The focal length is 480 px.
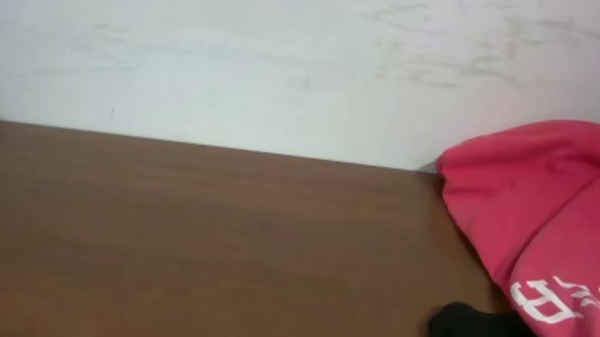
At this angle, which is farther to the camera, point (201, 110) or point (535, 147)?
point (201, 110)

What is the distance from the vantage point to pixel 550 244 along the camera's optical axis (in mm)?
422

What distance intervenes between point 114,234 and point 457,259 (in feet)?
1.051

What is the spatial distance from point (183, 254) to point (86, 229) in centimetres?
10.4

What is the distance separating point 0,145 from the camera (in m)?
0.607

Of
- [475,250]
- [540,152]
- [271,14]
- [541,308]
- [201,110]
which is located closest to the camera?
[541,308]

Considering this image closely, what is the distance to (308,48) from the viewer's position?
58.1cm

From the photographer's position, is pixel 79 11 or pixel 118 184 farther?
pixel 79 11

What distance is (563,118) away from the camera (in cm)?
57.2

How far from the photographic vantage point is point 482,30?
21.52 inches

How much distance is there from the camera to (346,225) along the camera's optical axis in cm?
48.6

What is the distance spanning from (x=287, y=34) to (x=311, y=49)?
0.108 ft

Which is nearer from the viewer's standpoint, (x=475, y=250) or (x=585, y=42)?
(x=475, y=250)

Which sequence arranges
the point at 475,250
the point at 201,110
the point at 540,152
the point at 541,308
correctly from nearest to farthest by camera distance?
the point at 541,308, the point at 475,250, the point at 540,152, the point at 201,110

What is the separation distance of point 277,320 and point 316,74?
331 mm

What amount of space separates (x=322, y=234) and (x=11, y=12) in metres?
0.502

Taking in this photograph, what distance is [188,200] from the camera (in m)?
0.511

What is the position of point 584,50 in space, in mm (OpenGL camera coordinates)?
(309, 127, -540)

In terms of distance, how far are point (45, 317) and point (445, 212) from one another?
15.70 inches

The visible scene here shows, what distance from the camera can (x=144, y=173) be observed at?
559mm

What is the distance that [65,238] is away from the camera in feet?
1.404

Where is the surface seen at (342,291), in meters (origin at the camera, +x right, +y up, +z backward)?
(0.034, -0.101, -0.389)

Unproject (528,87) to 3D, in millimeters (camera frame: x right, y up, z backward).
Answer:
(260, 91, -564)
